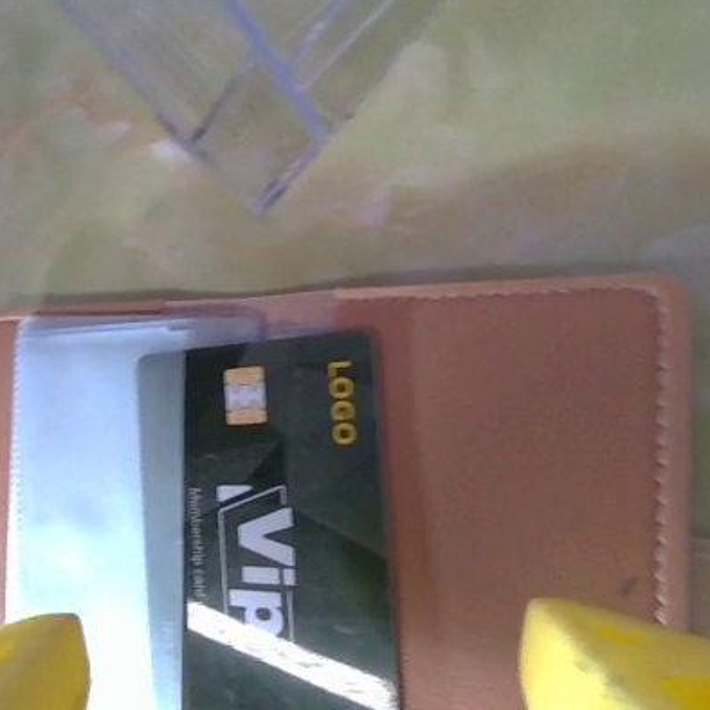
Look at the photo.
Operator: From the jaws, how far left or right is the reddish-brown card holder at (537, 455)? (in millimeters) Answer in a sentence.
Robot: For the fingers to line up with the reddish-brown card holder at (537, 455), the hand should shift 41 mm right.
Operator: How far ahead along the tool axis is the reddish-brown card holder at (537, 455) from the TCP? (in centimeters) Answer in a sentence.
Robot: Moving straight along its axis, the tool tip reaches the level of the reddish-brown card holder at (537, 455) after 3.5 cm.
